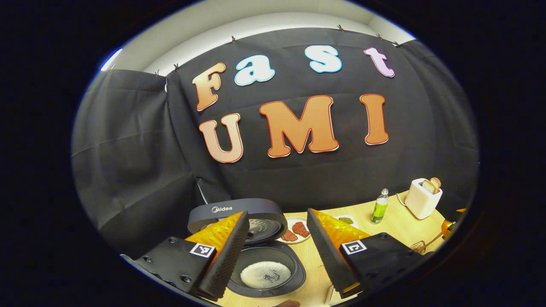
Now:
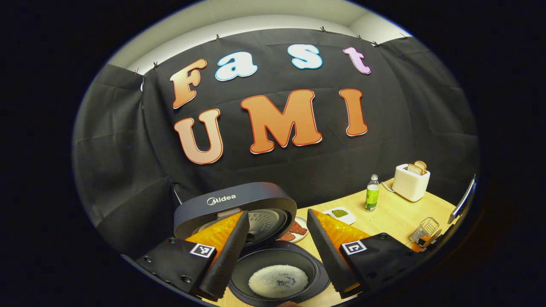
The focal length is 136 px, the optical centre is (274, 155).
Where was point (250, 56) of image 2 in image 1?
[267, 60]
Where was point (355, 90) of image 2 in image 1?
[377, 95]
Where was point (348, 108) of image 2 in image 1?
[369, 115]
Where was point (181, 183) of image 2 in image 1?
[204, 178]
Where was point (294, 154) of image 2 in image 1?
[310, 159]
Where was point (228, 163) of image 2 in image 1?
[248, 163]
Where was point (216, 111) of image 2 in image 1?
[237, 115]
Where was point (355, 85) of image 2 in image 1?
[377, 89]
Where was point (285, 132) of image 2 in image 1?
[301, 139]
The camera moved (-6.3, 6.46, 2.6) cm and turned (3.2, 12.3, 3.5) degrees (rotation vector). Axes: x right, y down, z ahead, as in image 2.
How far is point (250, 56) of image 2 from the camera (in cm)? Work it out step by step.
Same point in image 1: (267, 60)
Lens distortion: too large to triangulate
Depth ≈ 56.5 cm
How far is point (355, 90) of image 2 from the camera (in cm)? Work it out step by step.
Same point in image 1: (377, 95)
Lens distortion: too large to triangulate
Depth ≈ 59.4 cm
